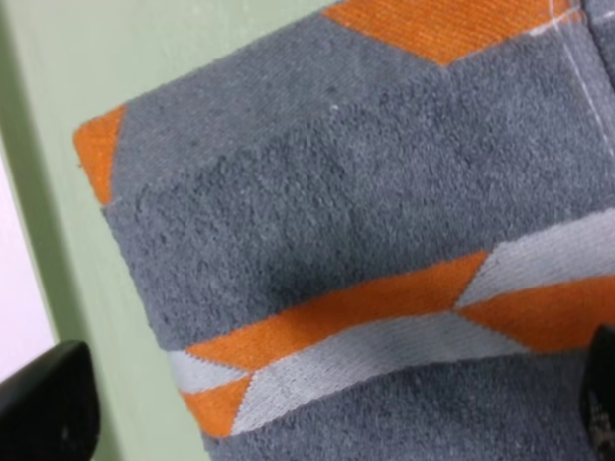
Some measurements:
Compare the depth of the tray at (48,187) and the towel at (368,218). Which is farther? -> tray
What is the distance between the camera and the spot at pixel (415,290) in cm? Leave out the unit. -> 16.8
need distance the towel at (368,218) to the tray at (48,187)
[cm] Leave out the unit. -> 13.5
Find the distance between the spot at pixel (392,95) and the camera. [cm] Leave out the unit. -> 15.2
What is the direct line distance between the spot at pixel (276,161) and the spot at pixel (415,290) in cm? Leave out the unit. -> 5.3
